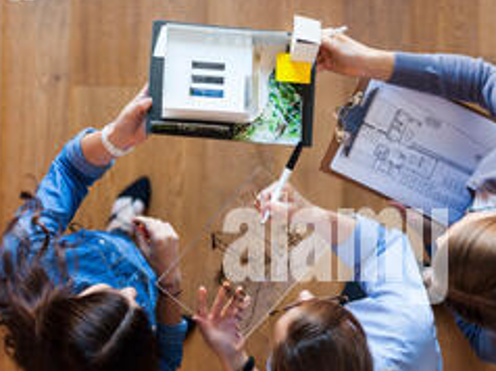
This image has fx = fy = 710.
Input: Depth of the pen from the viewer? Answer in a sentence.
Output: From the viewpoint of this photo, the pen is 1.20 m away.
Input: If I'm looking through this camera, how far away is the hand-drawn floor plan sketch at [417, 149]? Answer in a sentence.
Output: In this image, the depth of the hand-drawn floor plan sketch at [417, 149] is roughly 1.25 m.
Input: farther from camera: the point at [98, 199] than the point at [261, 48]?
Output: Yes
